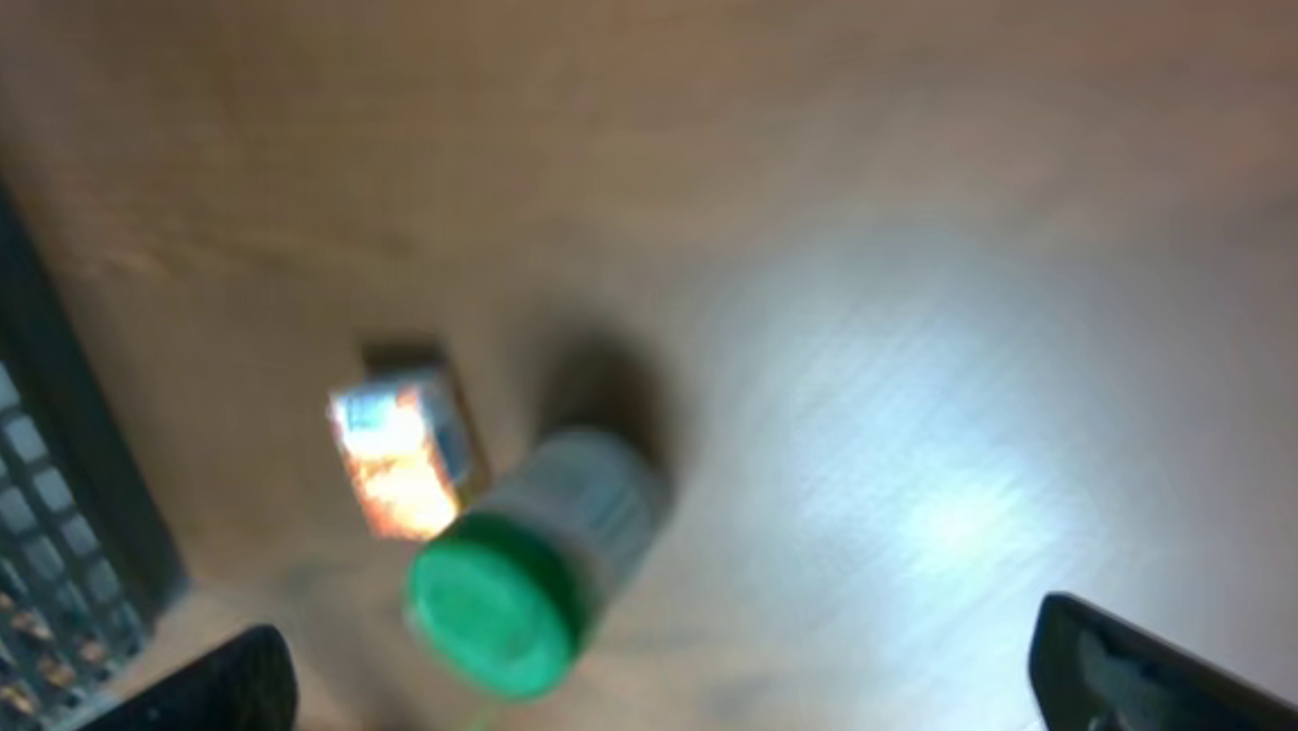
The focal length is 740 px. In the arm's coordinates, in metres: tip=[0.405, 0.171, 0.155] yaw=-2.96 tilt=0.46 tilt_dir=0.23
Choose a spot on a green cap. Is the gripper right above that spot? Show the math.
Green cap: pixel (494, 596)
Going straight down, the gripper lands at: (883, 307)
Offset right in the image ~ -0.102 m
Offset up in the image ~ -0.094 m
Image right, in the arm's axes = (cos(yaw), sin(yaw)) = (cos(-2.96), sin(-2.96)) = (-0.984, -0.181)
Image up, in the arm's axes = (-sin(yaw), cos(yaw)) = (0.181, -0.984)
Move = offset right * image right + offset up * image up = -0.102 * (-0.984, -0.181) + (-0.094) * (0.181, -0.984) = (0.083, 0.111) m
Goal = tip + move = (0.405, 0.171) + (0.083, 0.111) = (0.488, 0.282) m
Distance to move = sqrt(0.083**2 + 0.111**2) = 0.139 m
Lined up (within 0.02 m)? 0.139 >= 0.02, so no
